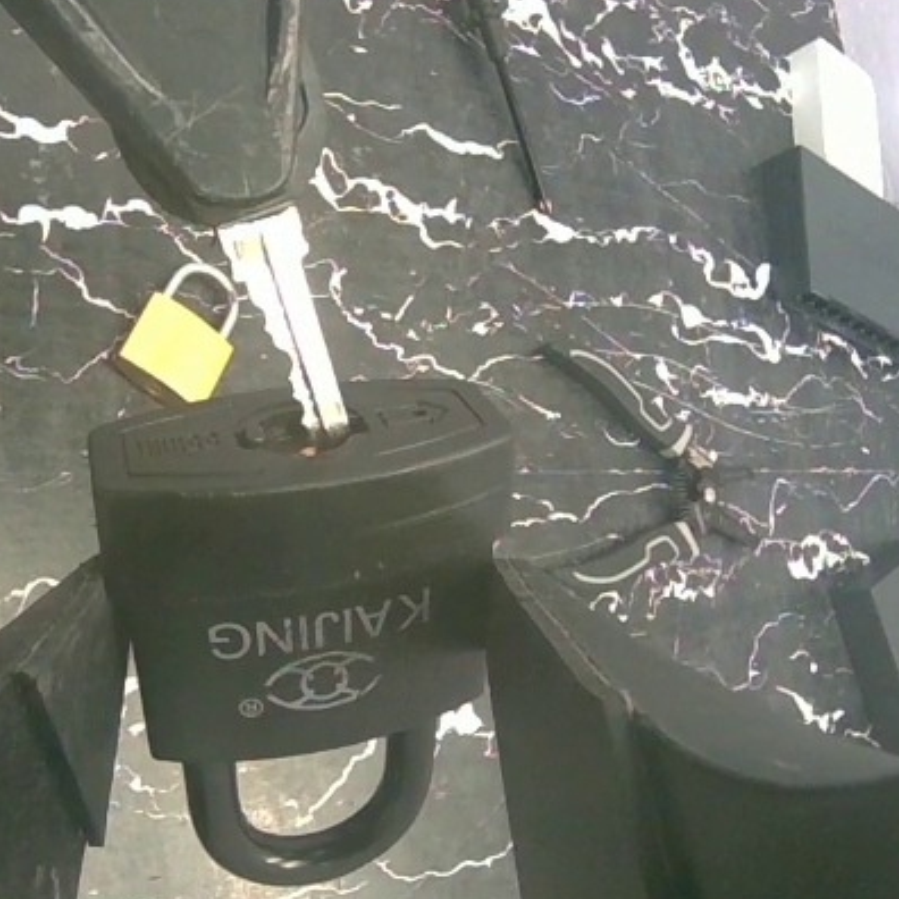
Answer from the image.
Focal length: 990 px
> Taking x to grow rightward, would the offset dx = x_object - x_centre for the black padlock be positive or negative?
negative
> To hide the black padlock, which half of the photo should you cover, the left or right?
left
